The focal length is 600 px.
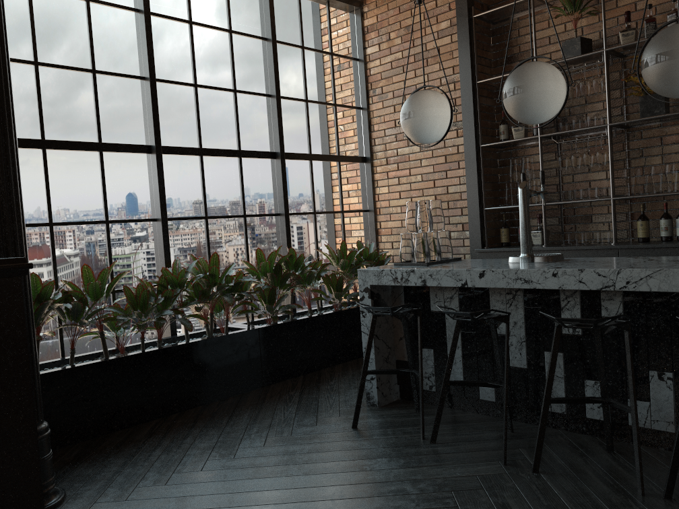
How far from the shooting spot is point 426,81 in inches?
226

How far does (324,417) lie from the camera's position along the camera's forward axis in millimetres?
3739

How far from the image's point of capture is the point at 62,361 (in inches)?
150

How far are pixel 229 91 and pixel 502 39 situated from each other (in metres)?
2.57

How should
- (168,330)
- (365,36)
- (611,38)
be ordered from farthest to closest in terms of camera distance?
(365,36) → (611,38) → (168,330)

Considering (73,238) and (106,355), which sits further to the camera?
(73,238)

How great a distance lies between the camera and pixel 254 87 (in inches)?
208

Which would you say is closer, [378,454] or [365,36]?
[378,454]

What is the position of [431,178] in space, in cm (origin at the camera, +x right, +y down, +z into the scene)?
(89, -74, 576)

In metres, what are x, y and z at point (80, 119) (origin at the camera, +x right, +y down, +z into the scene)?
(-1.82, -0.95, 4.19)

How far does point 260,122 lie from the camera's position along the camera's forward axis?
209 inches

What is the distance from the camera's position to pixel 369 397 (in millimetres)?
3905

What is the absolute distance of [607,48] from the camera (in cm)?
457

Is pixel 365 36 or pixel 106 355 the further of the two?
pixel 365 36

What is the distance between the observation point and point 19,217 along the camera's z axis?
8.79 ft

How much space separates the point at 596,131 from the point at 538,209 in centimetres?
83

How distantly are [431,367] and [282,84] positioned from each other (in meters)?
3.07

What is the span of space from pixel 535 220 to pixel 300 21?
288cm

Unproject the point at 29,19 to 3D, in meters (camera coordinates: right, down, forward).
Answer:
(-2.06, -1.56, 3.96)

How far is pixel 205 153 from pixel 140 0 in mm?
1224

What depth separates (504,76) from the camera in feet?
17.0

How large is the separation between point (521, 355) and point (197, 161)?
295 cm

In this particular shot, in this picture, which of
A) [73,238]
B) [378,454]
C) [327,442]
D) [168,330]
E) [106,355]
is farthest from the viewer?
[168,330]
